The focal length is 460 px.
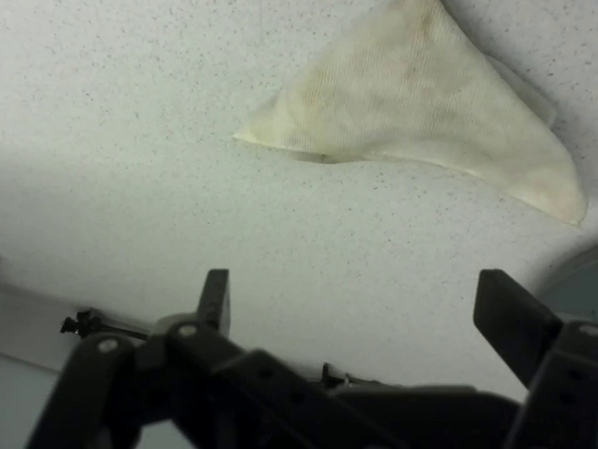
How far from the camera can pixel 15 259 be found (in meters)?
0.709

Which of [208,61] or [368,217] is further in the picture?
[368,217]

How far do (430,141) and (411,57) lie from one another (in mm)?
58

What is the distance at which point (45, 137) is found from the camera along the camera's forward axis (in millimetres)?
470

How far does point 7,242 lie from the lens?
67.4 centimetres

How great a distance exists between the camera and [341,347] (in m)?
0.629

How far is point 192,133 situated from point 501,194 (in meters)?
0.267

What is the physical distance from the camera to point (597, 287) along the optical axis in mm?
400

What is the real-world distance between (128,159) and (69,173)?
0.098 meters

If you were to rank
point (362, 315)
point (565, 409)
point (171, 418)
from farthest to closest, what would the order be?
1. point (362, 315)
2. point (171, 418)
3. point (565, 409)

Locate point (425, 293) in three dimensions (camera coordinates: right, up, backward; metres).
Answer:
(0.132, -0.072, -0.493)

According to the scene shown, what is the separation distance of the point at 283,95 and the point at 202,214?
0.202 meters

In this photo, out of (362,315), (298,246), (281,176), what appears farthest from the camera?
(362,315)

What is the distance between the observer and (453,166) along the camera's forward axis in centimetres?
32.6

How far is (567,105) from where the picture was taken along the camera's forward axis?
1.024 ft

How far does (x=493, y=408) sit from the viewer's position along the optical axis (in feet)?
0.308

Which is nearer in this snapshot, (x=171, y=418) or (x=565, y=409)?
(x=565, y=409)

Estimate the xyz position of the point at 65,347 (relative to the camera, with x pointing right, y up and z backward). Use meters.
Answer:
(-0.427, -0.224, -0.805)

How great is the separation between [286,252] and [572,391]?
1.375 ft

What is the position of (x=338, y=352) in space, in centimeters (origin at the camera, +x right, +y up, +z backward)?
(5.4, -17.7, -64.0)

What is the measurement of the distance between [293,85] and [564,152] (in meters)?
0.181

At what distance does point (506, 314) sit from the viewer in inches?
5.70

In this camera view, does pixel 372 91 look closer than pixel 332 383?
Yes
